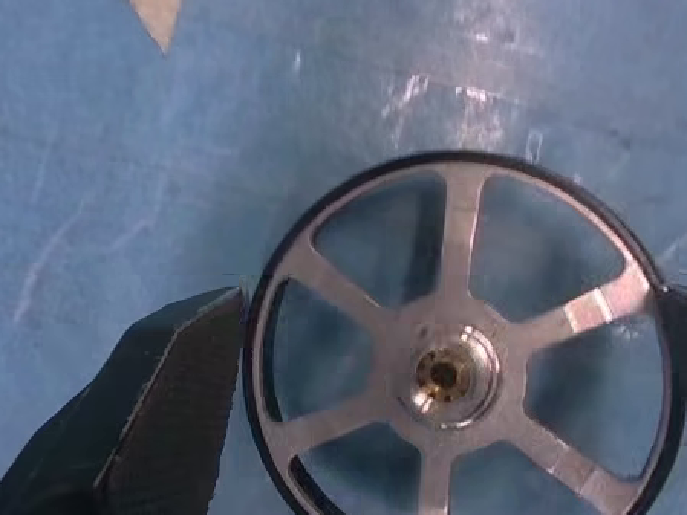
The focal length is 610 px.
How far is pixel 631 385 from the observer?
4.98 inches

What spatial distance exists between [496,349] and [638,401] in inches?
1.99

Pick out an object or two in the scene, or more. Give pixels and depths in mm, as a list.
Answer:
- spoked rotor (461, 370): 98 mm

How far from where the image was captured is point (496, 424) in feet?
0.319

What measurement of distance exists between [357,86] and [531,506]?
9.9cm

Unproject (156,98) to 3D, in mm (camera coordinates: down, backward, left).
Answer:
(-35, -135, 41)

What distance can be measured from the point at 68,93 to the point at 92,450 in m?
0.100

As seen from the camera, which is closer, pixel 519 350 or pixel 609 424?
pixel 519 350

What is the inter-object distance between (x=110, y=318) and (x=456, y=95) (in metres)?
0.092

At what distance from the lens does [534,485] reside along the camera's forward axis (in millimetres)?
127

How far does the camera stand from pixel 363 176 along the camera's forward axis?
112 mm

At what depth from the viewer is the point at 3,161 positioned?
0.140 metres

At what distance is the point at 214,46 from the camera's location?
5.25 inches

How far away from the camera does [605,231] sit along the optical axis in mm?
101

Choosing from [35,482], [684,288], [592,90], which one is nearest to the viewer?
[35,482]

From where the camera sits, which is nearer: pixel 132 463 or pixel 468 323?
pixel 132 463

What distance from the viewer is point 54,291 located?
14.1 centimetres

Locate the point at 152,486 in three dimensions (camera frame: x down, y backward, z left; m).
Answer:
(0.026, -0.069, 0.021)
